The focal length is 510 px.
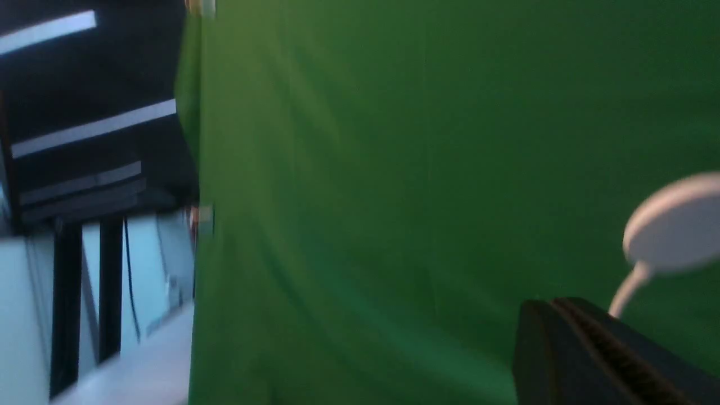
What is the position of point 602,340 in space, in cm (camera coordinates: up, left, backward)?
(-2.6, -4.6, -9.9)

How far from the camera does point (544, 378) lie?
0.317 ft

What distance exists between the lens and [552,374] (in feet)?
0.306

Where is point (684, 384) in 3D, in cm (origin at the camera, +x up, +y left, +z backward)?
(-2.9, -5.3, -8.4)

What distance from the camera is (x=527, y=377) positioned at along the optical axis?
109 mm

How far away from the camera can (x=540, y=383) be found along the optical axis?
99mm

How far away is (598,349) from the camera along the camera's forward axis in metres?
0.097

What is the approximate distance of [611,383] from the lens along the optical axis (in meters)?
0.090

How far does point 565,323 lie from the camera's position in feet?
0.339

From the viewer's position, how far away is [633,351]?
0.096 metres

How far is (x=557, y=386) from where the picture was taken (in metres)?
0.091

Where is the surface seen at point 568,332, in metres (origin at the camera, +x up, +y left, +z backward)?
(-0.024, -0.041, -0.101)
